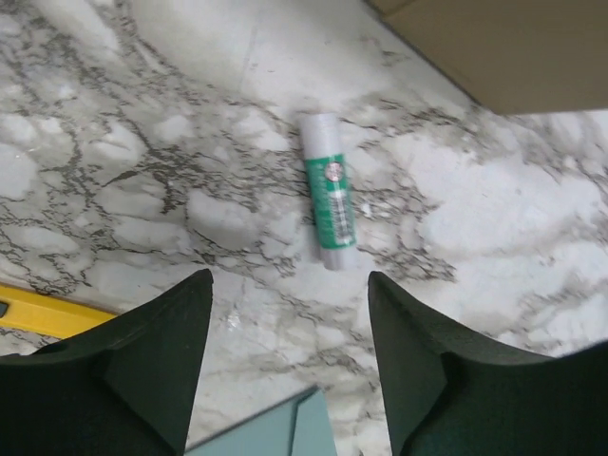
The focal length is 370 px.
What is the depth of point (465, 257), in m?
0.259
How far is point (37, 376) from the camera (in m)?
0.052
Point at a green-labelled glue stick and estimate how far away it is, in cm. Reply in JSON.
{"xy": [328, 190], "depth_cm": 18.8}
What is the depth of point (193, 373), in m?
0.121
